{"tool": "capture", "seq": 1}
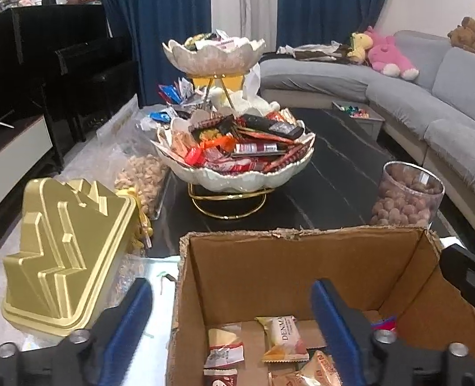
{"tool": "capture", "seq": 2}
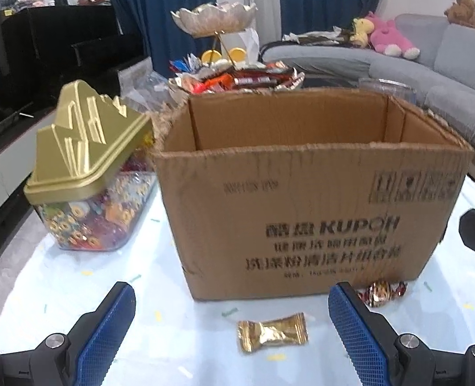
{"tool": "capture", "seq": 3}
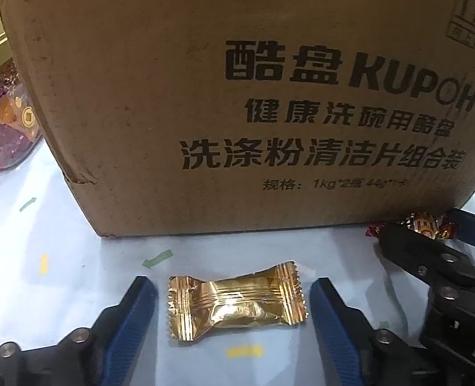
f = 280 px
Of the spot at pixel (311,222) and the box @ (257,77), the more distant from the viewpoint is the spot at pixel (311,222).
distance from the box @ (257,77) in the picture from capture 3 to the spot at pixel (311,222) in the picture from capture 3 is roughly 3 in
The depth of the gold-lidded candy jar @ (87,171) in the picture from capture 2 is 10 in.
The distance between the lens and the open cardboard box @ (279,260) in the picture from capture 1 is 9 in.
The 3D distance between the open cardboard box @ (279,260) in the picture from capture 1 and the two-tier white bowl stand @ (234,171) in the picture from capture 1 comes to 8 in.
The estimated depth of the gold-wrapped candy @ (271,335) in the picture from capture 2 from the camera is 8 in.
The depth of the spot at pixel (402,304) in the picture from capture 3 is 4 in.
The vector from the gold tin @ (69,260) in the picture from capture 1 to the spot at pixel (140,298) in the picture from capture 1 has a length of 7 in.
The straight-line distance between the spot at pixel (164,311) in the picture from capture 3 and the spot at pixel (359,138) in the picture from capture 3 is 4 in.
